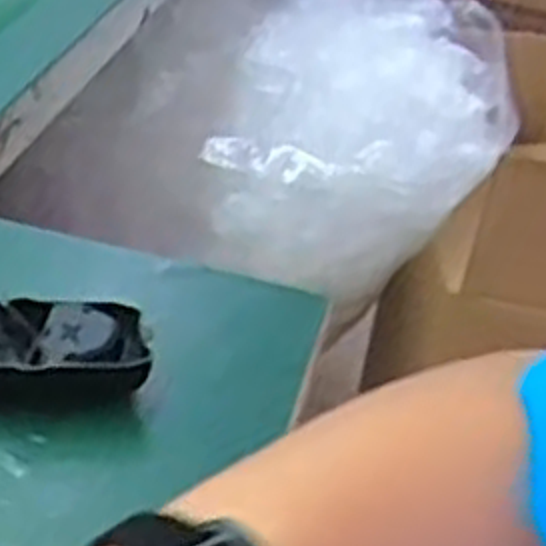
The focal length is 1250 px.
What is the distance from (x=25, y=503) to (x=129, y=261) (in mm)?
198

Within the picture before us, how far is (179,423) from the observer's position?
57.9cm

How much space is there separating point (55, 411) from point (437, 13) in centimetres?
121.6

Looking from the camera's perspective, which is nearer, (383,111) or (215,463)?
(215,463)

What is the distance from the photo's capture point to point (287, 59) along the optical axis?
148.8 centimetres

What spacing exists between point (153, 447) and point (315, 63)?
3.291ft

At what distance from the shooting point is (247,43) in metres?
1.500

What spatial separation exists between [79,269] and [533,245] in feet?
2.709

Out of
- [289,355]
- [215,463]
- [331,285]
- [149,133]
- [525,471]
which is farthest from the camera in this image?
[331,285]

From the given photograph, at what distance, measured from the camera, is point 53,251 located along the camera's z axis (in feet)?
2.189

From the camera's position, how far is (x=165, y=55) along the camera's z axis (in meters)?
1.427

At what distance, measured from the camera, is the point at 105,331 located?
1.816 feet

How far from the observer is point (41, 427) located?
535 millimetres

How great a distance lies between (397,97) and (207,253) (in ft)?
0.968

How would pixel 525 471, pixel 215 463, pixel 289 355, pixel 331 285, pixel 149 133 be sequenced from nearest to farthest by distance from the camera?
pixel 525 471 → pixel 215 463 → pixel 289 355 → pixel 149 133 → pixel 331 285

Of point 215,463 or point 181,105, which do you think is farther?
point 181,105

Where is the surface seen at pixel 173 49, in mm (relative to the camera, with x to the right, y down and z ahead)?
(-116, -259, 1438)

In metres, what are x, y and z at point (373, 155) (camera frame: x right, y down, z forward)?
(0.110, -0.131, 1.407)

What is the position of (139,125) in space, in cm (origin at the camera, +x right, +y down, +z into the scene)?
(-14.8, -16.3, 137.0)

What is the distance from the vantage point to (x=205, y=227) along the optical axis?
140.8 cm

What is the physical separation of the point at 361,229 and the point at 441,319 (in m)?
0.139

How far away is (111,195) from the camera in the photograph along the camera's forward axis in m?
1.406

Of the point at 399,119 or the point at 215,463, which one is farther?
the point at 399,119
